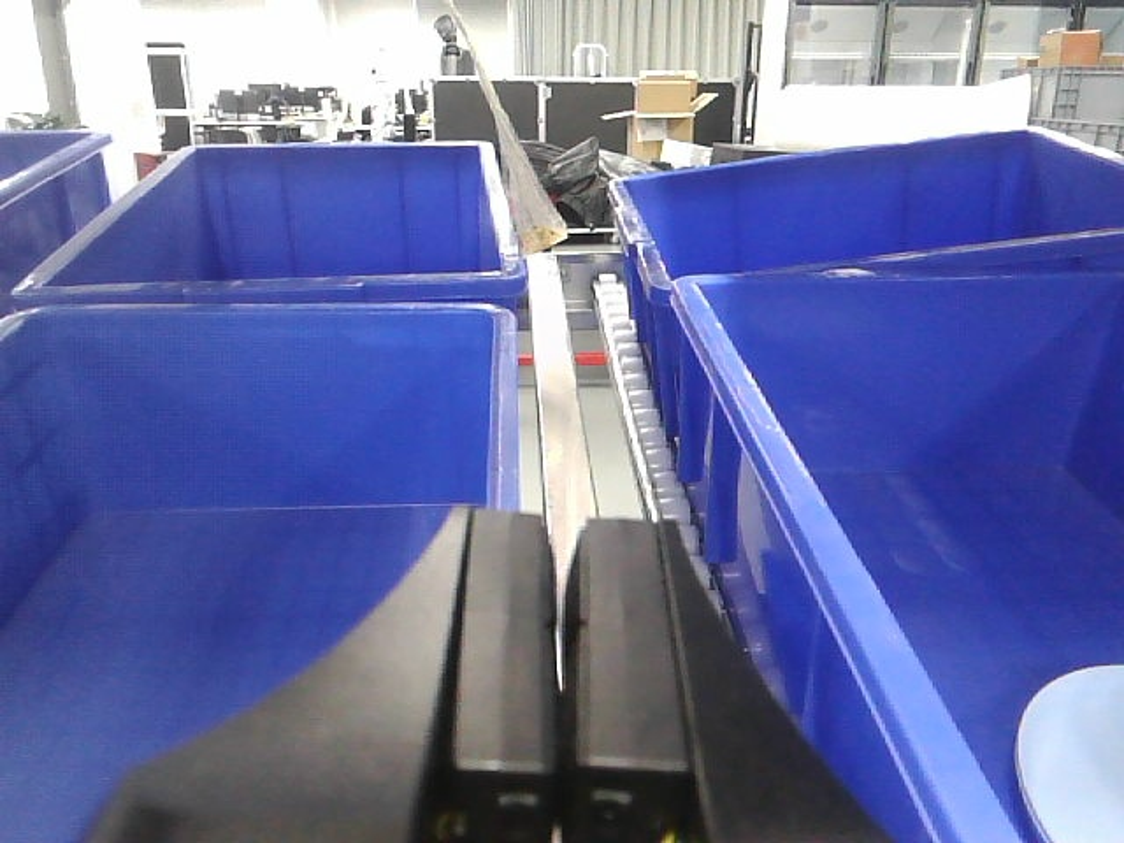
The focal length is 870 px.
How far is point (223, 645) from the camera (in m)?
0.518
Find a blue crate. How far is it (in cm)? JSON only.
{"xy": [290, 220], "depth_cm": 103.8}
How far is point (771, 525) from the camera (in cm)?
47.2
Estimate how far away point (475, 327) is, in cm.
58.4
